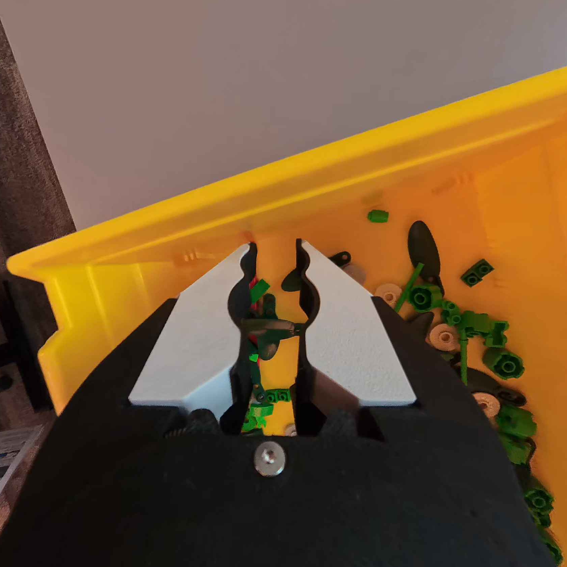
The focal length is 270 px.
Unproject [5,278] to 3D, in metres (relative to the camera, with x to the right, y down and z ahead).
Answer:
(-1.120, -0.025, 1.081)

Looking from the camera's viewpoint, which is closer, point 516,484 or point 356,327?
point 516,484

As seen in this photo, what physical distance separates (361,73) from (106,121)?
175mm

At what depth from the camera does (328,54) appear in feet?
0.516

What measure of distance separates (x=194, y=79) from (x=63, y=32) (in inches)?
4.14

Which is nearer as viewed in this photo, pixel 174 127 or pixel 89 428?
pixel 89 428

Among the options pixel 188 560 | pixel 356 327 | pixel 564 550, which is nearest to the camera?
pixel 188 560

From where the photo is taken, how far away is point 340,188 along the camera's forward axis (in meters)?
0.100

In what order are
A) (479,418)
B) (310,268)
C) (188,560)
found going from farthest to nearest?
(310,268) → (479,418) → (188,560)

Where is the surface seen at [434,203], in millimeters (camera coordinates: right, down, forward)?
(89, -48, 159)

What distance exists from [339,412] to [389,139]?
0.069 metres

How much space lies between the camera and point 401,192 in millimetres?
147

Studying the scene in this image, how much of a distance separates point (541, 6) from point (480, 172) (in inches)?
3.64

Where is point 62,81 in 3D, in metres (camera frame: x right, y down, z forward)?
(-0.159, -0.147, 0.186)

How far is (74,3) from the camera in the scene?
175 mm

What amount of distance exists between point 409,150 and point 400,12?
0.138m

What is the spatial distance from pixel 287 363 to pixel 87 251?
13.7cm

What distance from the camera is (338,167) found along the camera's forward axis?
0.258 feet

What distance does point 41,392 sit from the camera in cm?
113.2

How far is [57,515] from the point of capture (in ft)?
0.157

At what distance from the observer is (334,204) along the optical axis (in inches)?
5.20

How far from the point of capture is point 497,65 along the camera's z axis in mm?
145
